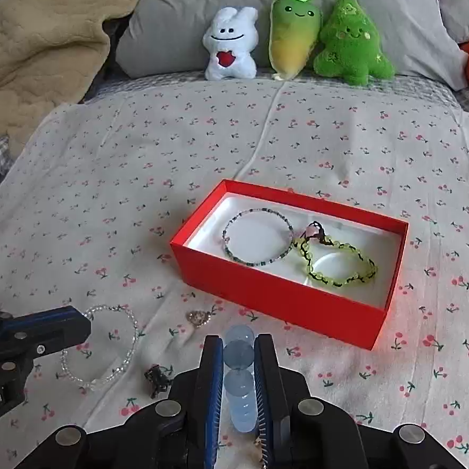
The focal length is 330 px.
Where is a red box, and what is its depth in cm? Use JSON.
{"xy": [334, 315], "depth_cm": 22.3}
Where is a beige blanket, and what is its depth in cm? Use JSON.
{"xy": [38, 48], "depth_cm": 66.1}
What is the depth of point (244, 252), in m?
0.27
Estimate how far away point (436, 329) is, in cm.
23.1
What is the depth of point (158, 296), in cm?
29.6
